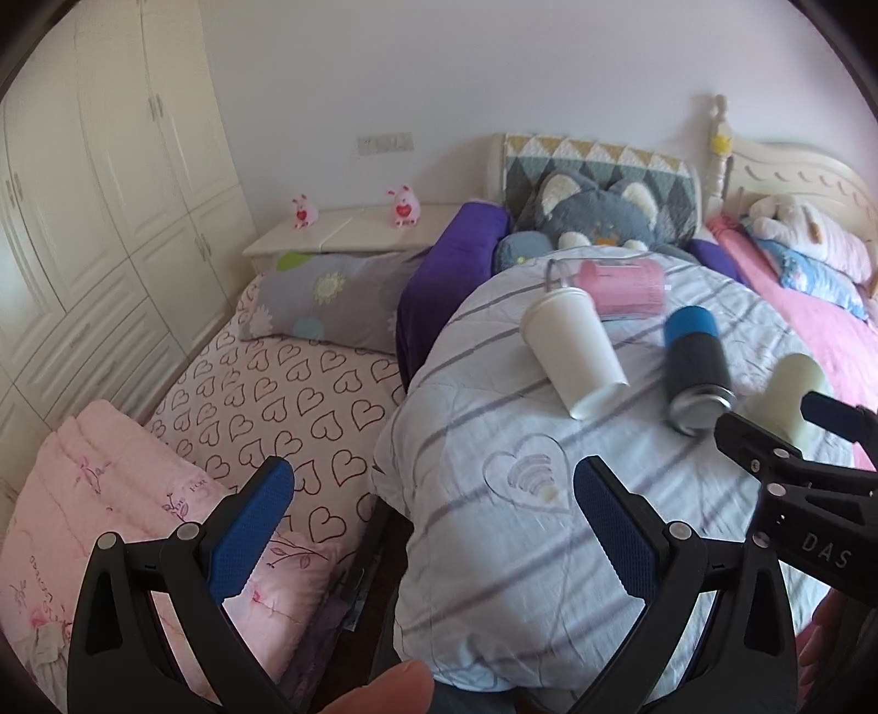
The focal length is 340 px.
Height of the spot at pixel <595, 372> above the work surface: 0.043 m
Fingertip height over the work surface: 0.109 m
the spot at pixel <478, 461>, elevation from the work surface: 0.000 m
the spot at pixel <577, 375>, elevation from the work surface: 0.038 m
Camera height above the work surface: 0.225 m
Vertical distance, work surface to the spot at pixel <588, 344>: 0.051 m
